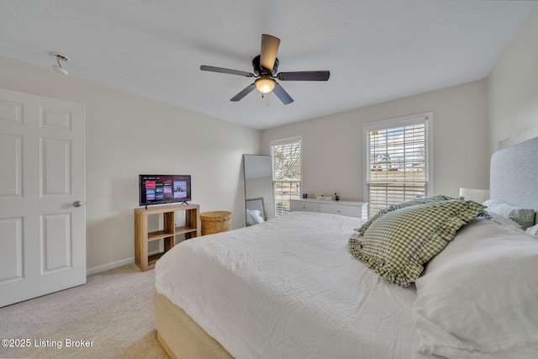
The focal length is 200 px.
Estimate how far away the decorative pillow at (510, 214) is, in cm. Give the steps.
Endpoints: (485, 209), (534, 220)
Physical size: about 29.4 cm
Size in the image = sqrt((534 - 485)^2 + (220 - 209)^2) = 50 px
Distance from the camera = focal length * physical size / size in the image = 200 * 29.4 / 50 = 117.6 cm
